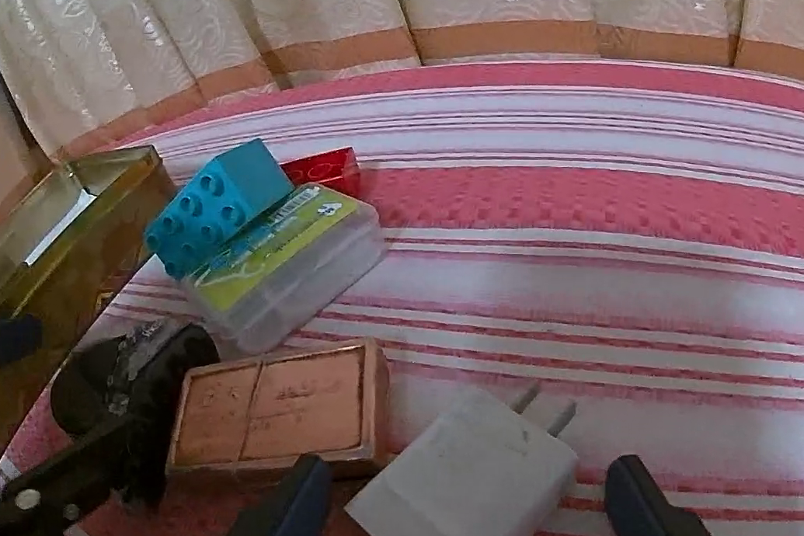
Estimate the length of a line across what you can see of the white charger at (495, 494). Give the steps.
True size ~ 3.7 cm
Edge pixels: (426, 428), (535, 532)
Size in the image = sqrt((535 - 426)**2 + (532 - 428)**2) = 151 px
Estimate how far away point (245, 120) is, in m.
0.359
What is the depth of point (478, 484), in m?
0.107
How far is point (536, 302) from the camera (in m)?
0.167
